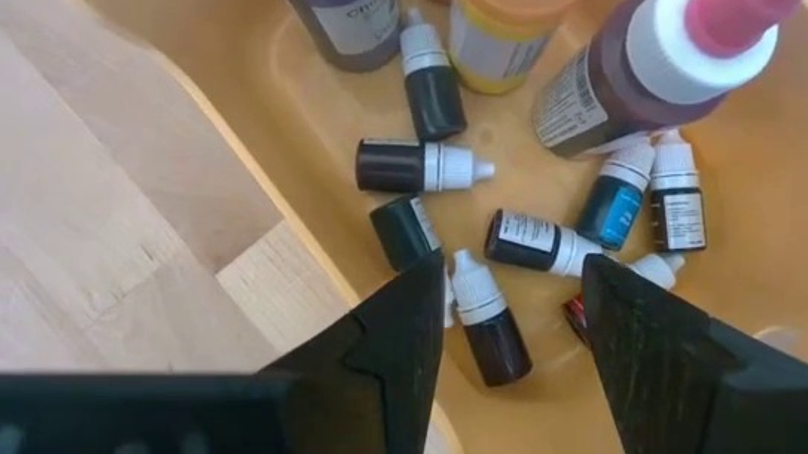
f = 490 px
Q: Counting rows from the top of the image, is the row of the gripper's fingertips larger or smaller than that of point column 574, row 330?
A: smaller
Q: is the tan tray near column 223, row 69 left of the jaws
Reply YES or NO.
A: YES
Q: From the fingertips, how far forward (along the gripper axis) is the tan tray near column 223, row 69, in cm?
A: 7.3 centimeters
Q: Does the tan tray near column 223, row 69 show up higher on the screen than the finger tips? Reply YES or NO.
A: YES
